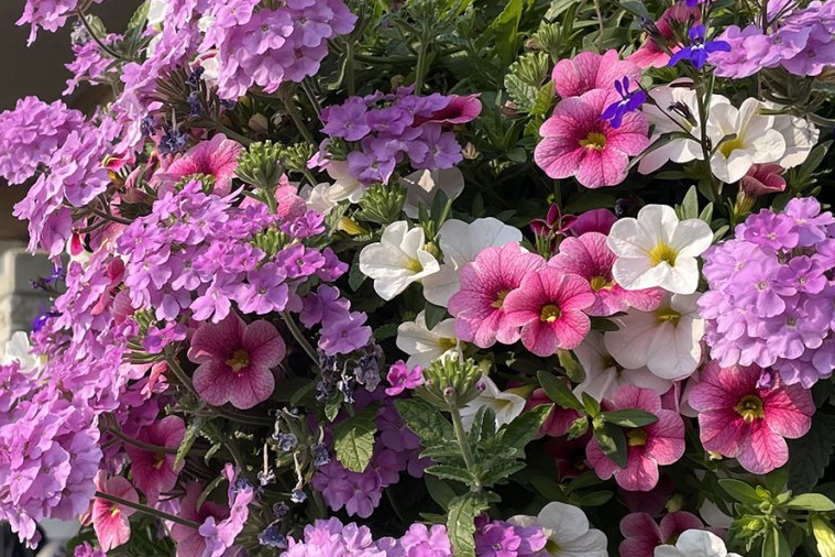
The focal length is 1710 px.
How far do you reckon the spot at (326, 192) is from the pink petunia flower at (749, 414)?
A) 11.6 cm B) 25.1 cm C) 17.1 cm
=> C
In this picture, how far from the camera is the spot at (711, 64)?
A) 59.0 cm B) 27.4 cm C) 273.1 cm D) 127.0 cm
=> A
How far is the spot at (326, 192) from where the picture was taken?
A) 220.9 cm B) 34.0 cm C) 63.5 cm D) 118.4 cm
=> C
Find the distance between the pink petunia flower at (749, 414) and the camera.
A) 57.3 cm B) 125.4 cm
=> A
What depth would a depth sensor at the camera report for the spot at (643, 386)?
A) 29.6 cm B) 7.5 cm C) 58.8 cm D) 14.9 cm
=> C
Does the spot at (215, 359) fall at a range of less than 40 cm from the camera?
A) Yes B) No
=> B
